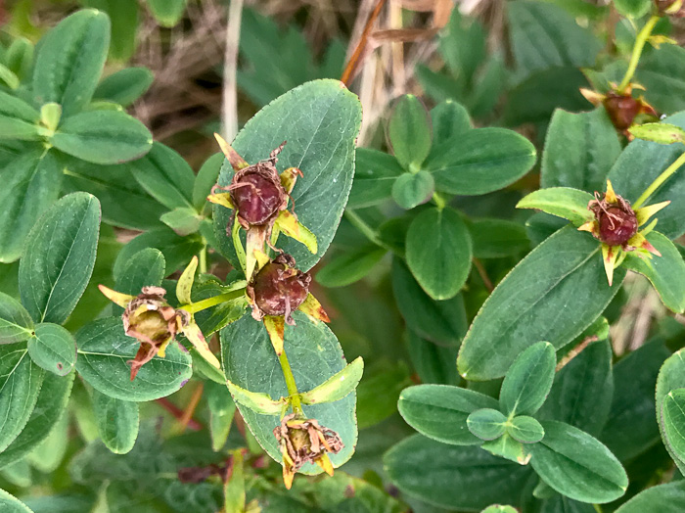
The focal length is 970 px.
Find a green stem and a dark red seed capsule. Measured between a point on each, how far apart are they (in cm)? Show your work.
Green stem: pixel (638, 51), depth ≈ 19.2 cm
Dark red seed capsule: pixel (616, 225), depth ≈ 17.1 cm
Offset in the image plane ≈ 3.7 cm
Depth offset = 19.2 − 17.1 = 2.1 cm
Straight-line distance = √(offset in the image plane² + depth offset²) = √(3.7² + 2.1²) = 4.3 cm
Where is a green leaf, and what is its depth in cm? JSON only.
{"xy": [308, 153], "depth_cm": 16.9}
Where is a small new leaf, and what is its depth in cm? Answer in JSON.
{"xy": [336, 385], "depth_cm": 15.2}
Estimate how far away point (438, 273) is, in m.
0.195
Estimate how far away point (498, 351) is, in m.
0.183
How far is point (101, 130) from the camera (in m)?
0.185
